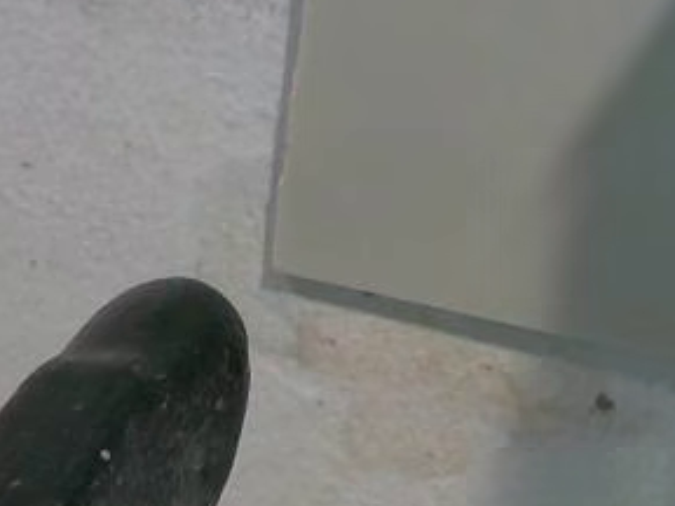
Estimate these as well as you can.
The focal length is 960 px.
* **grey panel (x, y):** (655,50)
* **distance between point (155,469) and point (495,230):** 16 cm
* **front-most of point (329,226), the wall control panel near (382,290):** Not found
